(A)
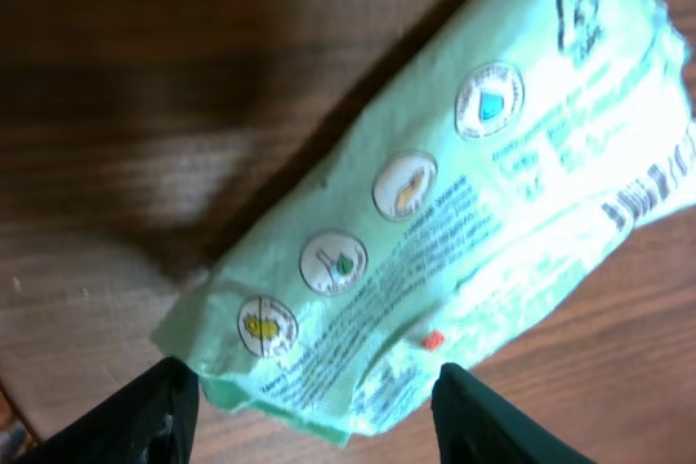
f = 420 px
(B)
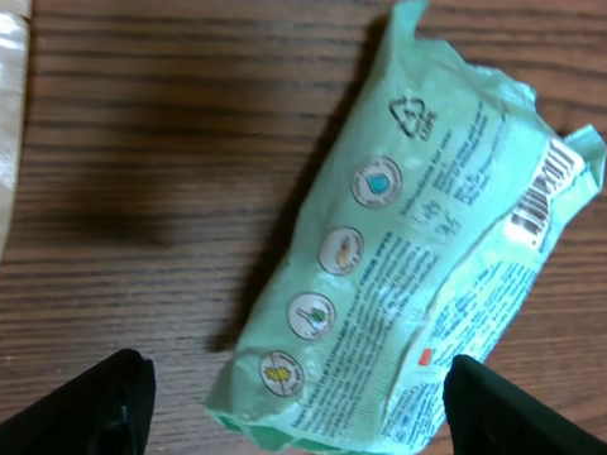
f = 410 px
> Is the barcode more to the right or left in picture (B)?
right
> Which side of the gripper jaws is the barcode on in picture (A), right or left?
right
